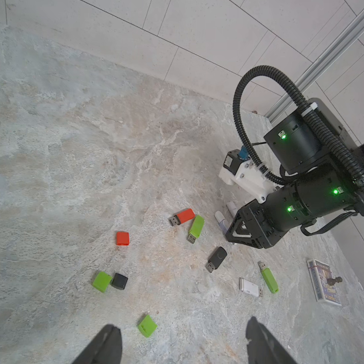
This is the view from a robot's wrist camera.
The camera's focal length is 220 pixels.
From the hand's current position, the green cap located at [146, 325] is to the left.
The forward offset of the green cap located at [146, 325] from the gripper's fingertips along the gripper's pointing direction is 0.11 m.
